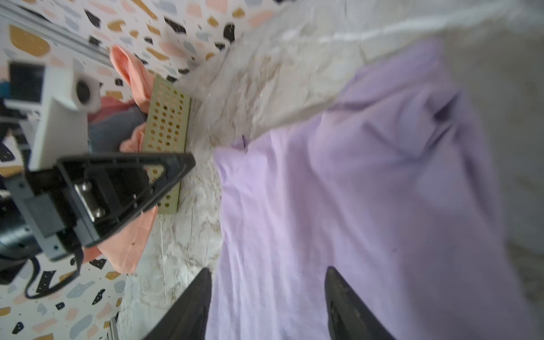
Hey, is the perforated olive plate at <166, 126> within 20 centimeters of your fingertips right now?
nope
